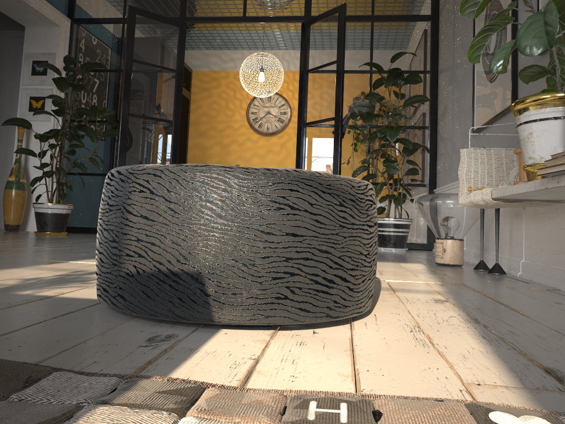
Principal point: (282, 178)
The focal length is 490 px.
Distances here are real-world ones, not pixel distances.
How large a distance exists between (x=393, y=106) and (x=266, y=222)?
166 inches

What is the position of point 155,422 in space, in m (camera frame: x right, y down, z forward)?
(-0.12, 0.24, 0.48)

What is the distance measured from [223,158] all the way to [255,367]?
7163 mm

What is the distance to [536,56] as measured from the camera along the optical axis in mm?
2359

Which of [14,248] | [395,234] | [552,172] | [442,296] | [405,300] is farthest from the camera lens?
[395,234]

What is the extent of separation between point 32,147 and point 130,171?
4776 millimetres

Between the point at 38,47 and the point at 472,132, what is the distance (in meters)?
4.56

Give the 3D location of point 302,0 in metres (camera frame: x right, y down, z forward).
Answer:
(0.21, -1.89, 5.17)

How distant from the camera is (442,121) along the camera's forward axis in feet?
15.1

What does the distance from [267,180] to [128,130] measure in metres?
4.16

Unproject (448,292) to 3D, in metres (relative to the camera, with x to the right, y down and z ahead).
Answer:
(0.59, 0.41, 1.74)

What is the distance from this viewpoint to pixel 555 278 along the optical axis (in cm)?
204

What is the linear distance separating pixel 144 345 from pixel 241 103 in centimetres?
722

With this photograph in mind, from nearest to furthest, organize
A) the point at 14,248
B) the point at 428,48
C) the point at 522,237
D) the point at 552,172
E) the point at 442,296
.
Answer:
the point at 552,172, the point at 442,296, the point at 522,237, the point at 14,248, the point at 428,48

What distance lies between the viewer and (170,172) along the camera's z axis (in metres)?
1.01

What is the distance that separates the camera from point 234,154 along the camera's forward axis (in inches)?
308

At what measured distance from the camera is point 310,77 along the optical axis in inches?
196

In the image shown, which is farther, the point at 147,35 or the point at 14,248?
the point at 147,35

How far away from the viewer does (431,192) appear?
189 inches

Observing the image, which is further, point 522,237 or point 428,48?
point 428,48

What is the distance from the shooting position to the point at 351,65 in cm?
504

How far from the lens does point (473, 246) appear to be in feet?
11.1

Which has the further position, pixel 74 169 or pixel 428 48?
pixel 74 169
